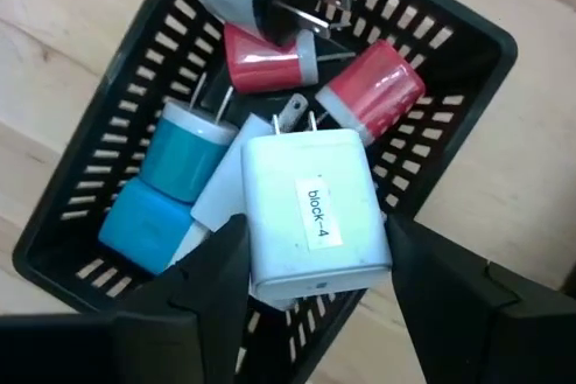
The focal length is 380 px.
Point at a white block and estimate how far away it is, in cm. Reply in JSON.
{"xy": [311, 227], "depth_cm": 10.3}
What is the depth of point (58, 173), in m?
0.13
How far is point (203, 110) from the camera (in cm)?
16.5
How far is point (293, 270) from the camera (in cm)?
9.7
